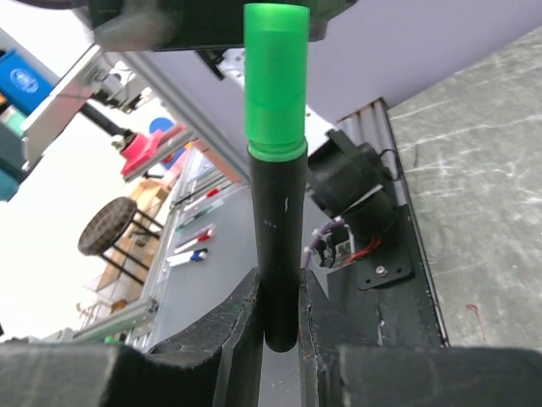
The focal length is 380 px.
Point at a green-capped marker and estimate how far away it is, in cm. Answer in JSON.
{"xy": [275, 28], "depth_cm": 8.1}
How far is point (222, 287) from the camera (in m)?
0.645
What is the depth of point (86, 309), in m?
2.096
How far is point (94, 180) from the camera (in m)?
2.441
